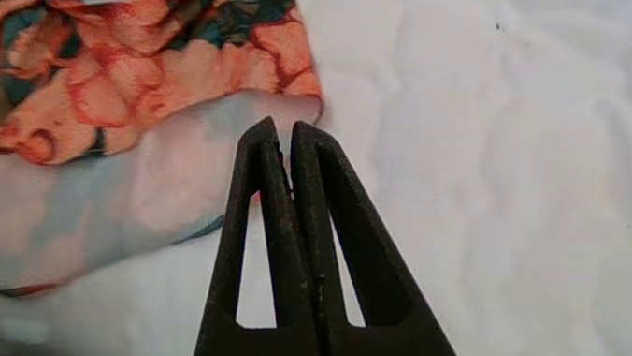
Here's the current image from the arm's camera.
How far from the camera would you say the spot at pixel 416,98 is? In cm, please. -> About 38.3 centimeters
Tell me the distance between the spot at pixel 106,348 and the spot at pixel 553,318. In cm, please. -> About 27.1 centimeters
Distance of the spot at pixel 170,335 from the lens? In cm, please. -> About 37.5 centimeters
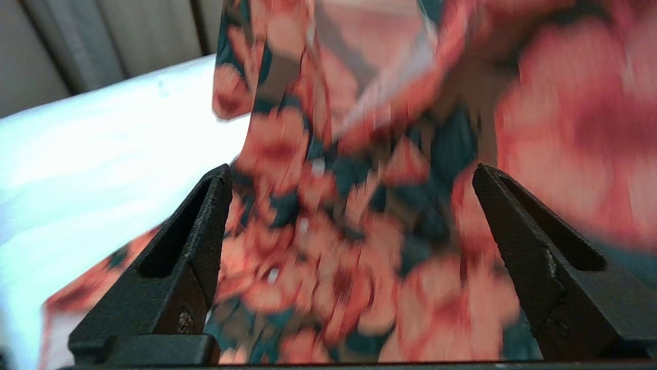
How far from the camera would you say the spot at pixel 60,300 is? In cm, please. -> About 41.1 centimeters
Tell me the distance between the spot at pixel 219,137 and the spot at pixel 206,136. In cm, please. -> About 2.5 centimeters
Distance of the spot at pixel 231,126 from the lens? In cm, please. -> About 63.1 centimeters
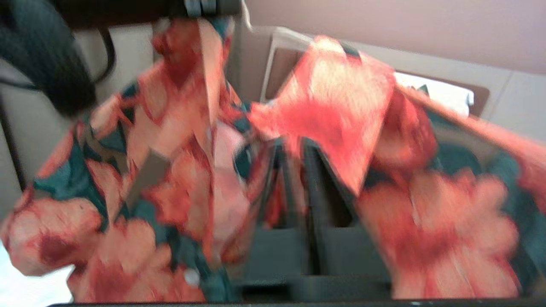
How far from the camera would you say the spot at pixel 120,79 is? In cm, please. -> About 110.2 centimeters
Tell me the distance between the spot at pixel 39,139 and the spot at pixel 88,169. In cm, please. -> About 97.2 centimeters
Distance of the spot at pixel 532,113 from the lens? In cm, please. -> About 132.3 centimeters
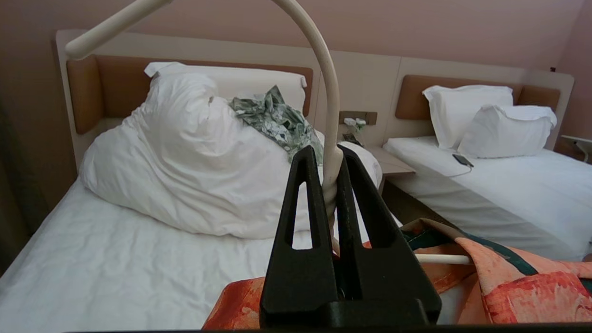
How far from the camera would you say the spot at pixel 409,71 is? In cm, please. -> About 202.6 centimeters
Tell me the distance between the spot at pixel 404,102 and the spot at pixel 292,96. In cm, please. -> About 87.9 centimeters
Distance of the spot at pixel 128,70 from the lens? In cm, please. -> About 144.0 centimeters
